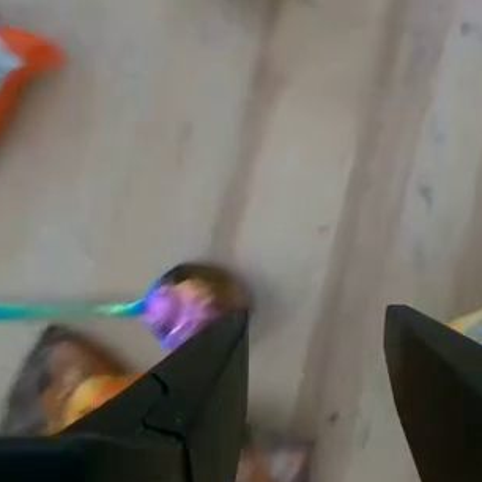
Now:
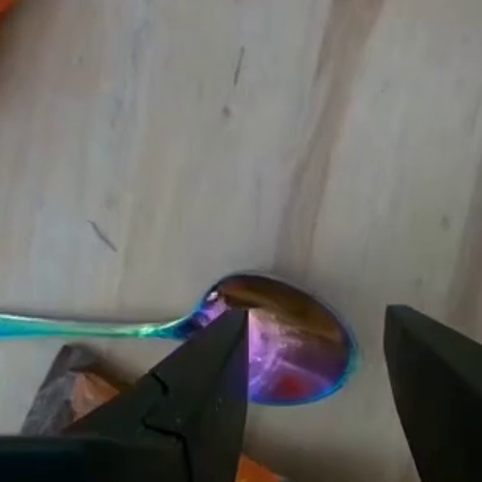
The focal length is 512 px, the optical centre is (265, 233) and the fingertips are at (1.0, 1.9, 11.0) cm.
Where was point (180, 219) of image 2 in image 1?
[141, 228]
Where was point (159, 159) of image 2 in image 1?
[128, 187]
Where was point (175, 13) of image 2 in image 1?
[146, 89]
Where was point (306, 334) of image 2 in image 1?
[225, 305]
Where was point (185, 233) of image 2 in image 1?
[144, 238]
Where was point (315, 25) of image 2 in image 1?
[239, 100]
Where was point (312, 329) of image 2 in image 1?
[231, 301]
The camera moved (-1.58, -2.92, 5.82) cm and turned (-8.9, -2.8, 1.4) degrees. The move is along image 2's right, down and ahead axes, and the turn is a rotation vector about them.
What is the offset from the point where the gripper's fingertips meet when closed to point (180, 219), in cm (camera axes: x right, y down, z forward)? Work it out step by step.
Match in image 1: (141, 228)
Lens distortion: small
Corrected for the turn = (141, 228) rotated by (8.9, 2.8, -1.4) degrees = (165, 151)
Parallax in y = 151 - 219 = -68 px
Pixels from centre = 151 - 233 = -82 px
Depth = (focal length * move down - pixels from centre * move ahead) / parallax = (512 * (-2.92) - (-82) * 5.82) / (-68) = (-1495.04 - (-477.24)) / (-68) = -1017.8 / (-68) = 15.0 cm
Right of the camera = (x - centre x) * depth / focal length = (180 - 265) * 15.0 / 512 = -2.5 cm
Down from the camera = (y - centre y) * depth / focal length = (219 - 233) * 15.0 / 512 = -0.4 cm
From the fingertips = (right, down, depth) - fingertips = (-2.5, -0.4, 15.0) - (1.0, 1.9, 11.0) = (-3.5, -2.3, 4.0) cm
Is that point where the fingertips would close? no
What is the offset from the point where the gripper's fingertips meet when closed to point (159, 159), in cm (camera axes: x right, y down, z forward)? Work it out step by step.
Match in image 1: (128, 187)
Lens distortion: small
Corrected for the turn = (128, 187) rotated by (8.9, 2.8, -1.4) degrees = (149, 109)
Parallax in y = 109 - 159 = -50 px
Pixels from centre = 109 - 233 = -124 px
Depth = (focal length * move down - pixels from centre * move ahead) / parallax = (512 * (-2.92) - (-124) * 5.82) / (-50) = (-1495.04 - (-721.68)) / (-50) = -773.36 / (-50) = 15.5 cm
Right of the camera = (x - centre x) * depth / focal length = (159 - 265) * 15.5 / 512 = -3.2 cm
Down from the camera = (y - centre y) * depth / focal length = (159 - 233) * 15.5 / 512 = -2.2 cm
From the fingertips = (right, down, depth) - fingertips = (-3.2, -2.2, 15.5) - (1.0, 1.9, 11.0) = (-4.2, -4.1, 4.5) cm
Is that point where the fingertips would close? no
